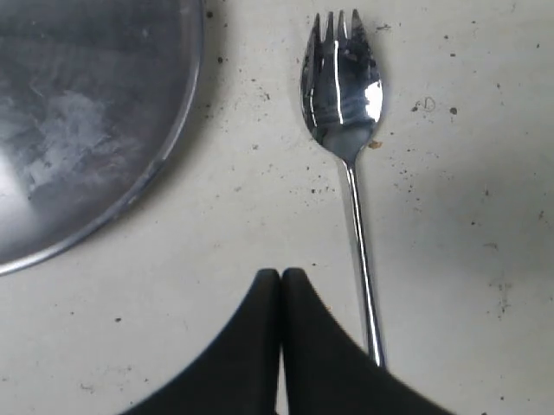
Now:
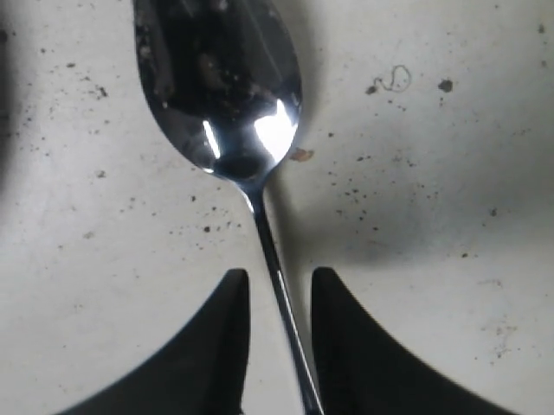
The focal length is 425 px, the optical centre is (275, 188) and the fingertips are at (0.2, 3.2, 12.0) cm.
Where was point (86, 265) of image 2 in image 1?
[231, 212]
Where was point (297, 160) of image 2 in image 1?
[372, 148]
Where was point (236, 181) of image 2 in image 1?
[341, 152]
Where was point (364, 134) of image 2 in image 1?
[411, 135]
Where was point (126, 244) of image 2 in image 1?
[260, 197]
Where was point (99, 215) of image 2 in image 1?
[247, 175]
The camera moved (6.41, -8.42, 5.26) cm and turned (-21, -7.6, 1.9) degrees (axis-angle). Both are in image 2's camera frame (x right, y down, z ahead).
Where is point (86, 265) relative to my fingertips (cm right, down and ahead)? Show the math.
In image 1: (231, 212)
Lens distortion: small
With the camera's turn undone = (231, 212) rotated by (21, 7.6, -1.9) degrees = (286, 52)
Parallax in y = 52 − 265 = -213 px
Pixels from centre = 52 − 188 = -136 px
Depth = (focal length × move down − pixels from centre × move ahead) ÷ parallax = (425 × (-8.42) − (-136) × 5.26) ÷ (-213) = (-3578.5 − (-715.36)) ÷ (-213) = -2863.14 ÷ (-213) = 13.4 cm
Right of the camera = (x − centre x) × depth ÷ focal length = (86 − 275) × 13.4 ÷ 425 = -6.0 cm
Down from the camera = (y − centre y) × depth ÷ focal length = (265 − 188) × 13.4 ÷ 425 = 2.4 cm
Offset = (right, down, depth) − fingertips = (-6.0, 2.4, 13.4) − (0.2, 3.2, 12.0) = (-6.2, -0.8, 1.4) cm
Would the fingertips close on that exact spot? no
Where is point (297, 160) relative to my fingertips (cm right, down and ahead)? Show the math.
In image 1: (372, 148)
Lens distortion: small
With the camera's turn undone = (372, 148) rotated by (21, 7.6, -1.9) degrees = (445, -34)
Parallax in y = -34 − 160 = -194 px
Pixels from centre = -34 − 188 = -222 px
Depth = (focal length × move down − pixels from centre × move ahead) ÷ parallax = (425 × (-8.42) − (-222) × 5.26) ÷ (-194) = (-3578.5 − (-1167.72)) ÷ (-194) = -2410.78 ÷ (-194) = 12.4 cm
Right of the camera = (x − centre x) × depth ÷ focal length = (297 − 275) × 12.4 ÷ 425 = 0.6 cm
Down from the camera = (y − centre y) × depth ÷ focal length = (160 − 188) × 12.4 ÷ 425 = -0.8 cm
Offset = (right, down, depth) − fingertips = (0.6, -0.8, 12.4) − (0.2, 3.2, 12.0) = (0.4, -4.0, 0.4) cm
Would the fingertips close on that exact spot? no
